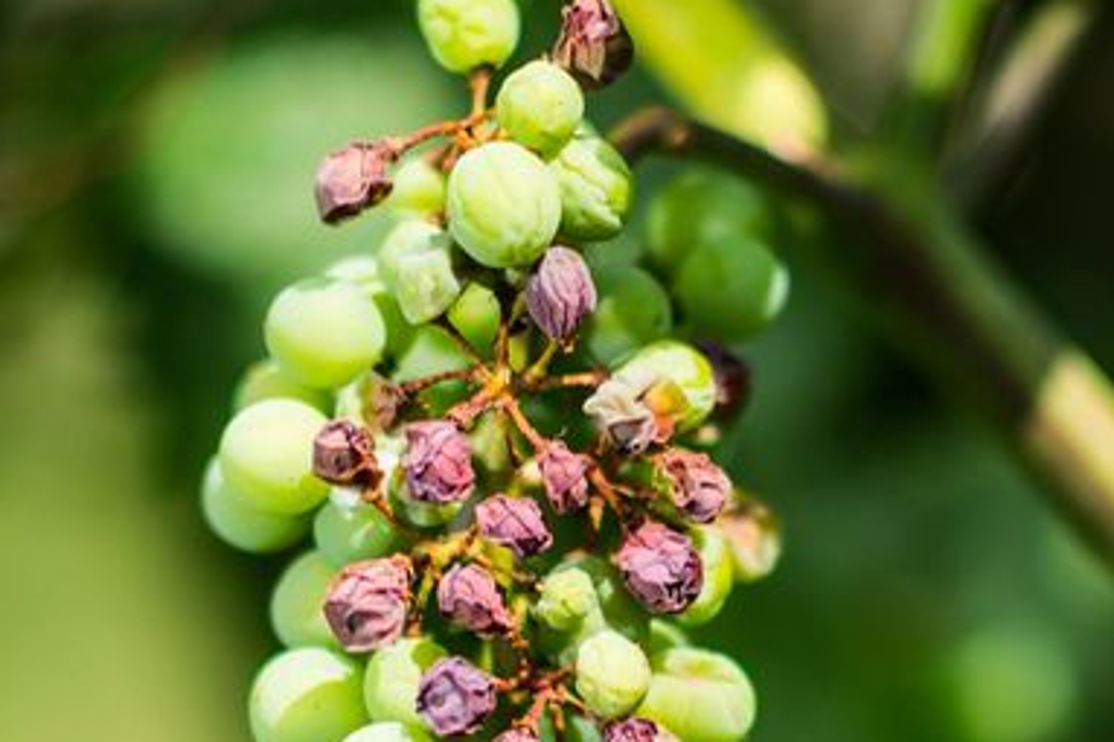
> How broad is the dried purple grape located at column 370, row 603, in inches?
0.3 inches.
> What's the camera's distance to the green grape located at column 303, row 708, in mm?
423 millimetres.
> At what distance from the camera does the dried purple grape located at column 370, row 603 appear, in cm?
40.9 centimetres.
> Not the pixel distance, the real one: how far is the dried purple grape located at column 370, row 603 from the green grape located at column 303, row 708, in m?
0.021 metres.
